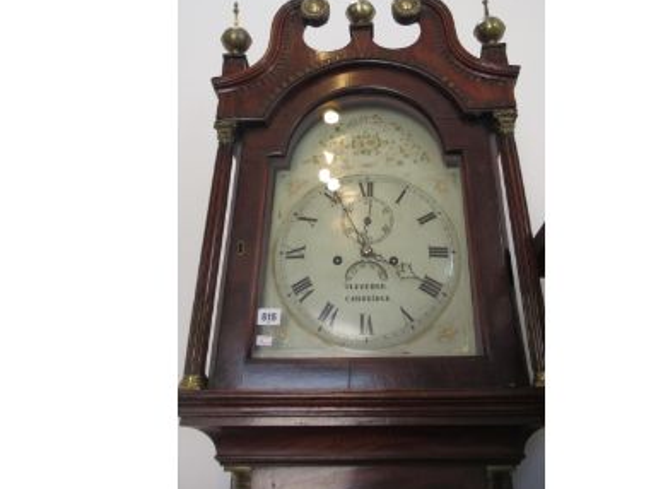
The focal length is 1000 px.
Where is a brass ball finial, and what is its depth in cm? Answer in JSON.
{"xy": [489, 26], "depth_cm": 163.3}
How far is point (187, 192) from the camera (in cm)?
198.4
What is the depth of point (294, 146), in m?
1.618
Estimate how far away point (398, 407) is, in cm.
135.9
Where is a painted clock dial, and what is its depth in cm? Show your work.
Position in the image: (368, 243)
Edges: (364, 354), (373, 105)
Span in the image = sqrt((373 - 364)^2 + (354 - 105)^2) = 249 px
Real span: about 38.8 cm
Depth = focal length * real span / span in the image = 1000 * 38.8 / 249 = 155.8 cm
